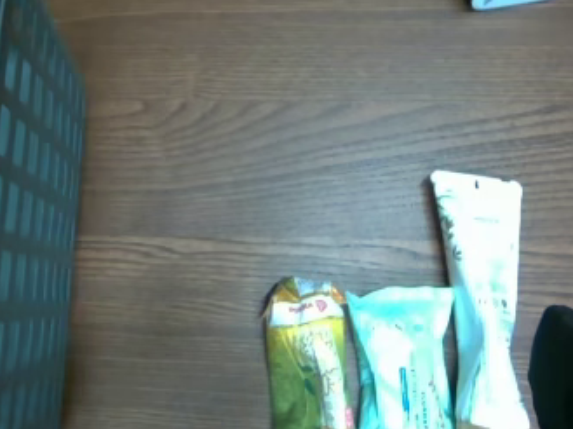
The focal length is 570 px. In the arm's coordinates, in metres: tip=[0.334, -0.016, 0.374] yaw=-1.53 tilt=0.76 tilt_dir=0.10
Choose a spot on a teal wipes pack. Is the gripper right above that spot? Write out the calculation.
Teal wipes pack: pixel (401, 316)
Going straight down, the gripper lands at: (244, 319)
Gap right in the picture ≈ 0.119 m
Gap up in the picture ≈ 0.004 m
Picture right, in the arm's axes = (cos(yaw), sin(yaw)) = (cos(-1.53), sin(-1.53)) = (0.041, -0.999)
Picture up, in the arm's axes = (-sin(yaw), cos(yaw)) = (0.999, 0.041)
Move = gap right · picture right + gap up · picture up = 0.119 · (0.041, -0.999) + 0.004 · (0.999, 0.041) = (0.009, -0.119) m
New position = tip + move = (0.334, -0.016) + (0.009, -0.119) = (0.343, -0.135) m
Length of the move = √(0.009² + (-0.119)²) = 0.119 m
Lined up (within 0.02 m)? 0.119 ≥ 0.02, so no
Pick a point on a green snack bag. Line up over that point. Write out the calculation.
Green snack bag: pixel (303, 313)
Going straight down, the gripper lands at: (244, 319)
Gap right in the picture ≈ 0.044 m
Gap up in the picture ≈ 0.006 m
Picture right, in the arm's axes = (cos(yaw), sin(yaw)) = (cos(-1.53), sin(-1.53)) = (0.041, -0.999)
Picture up, in the arm's axes = (-sin(yaw), cos(yaw)) = (0.999, 0.041)
Move = gap right · picture right + gap up · picture up = 0.044 · (0.041, -0.999) + 0.006 · (0.999, 0.041) = (0.008, -0.044) m
New position = tip + move = (0.334, -0.016) + (0.008, -0.044) = (0.342, -0.060) m
Length of the move = √(0.008² + (-0.044)²) = 0.045 m
Lined up before moving (within 0.02 m)? 0.045 ≥ 0.02, so no
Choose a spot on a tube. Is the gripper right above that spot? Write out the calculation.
Tube: pixel (478, 199)
Going straight down, the gripper lands at: (244, 319)
Gap right in the picture ≈ 0.187 m
Gap up in the picture ≈ 0.094 m
Picture right, in the arm's axes = (cos(yaw), sin(yaw)) = (cos(-1.53), sin(-1.53)) = (0.041, -0.999)
Picture up, in the arm's axes = (-sin(yaw), cos(yaw)) = (0.999, 0.041)
Move = gap right · picture right + gap up · picture up = 0.187 · (0.041, -0.999) + 0.094 · (0.999, 0.041) = (0.102, -0.183) m
New position = tip + move = (0.334, -0.016) + (0.102, -0.183) = (0.436, -0.199) m
Length of the move = √(0.102² + (-0.183)²) = 0.210 m
Lined up (within 0.02 m)? 0.210 ≥ 0.02, so no
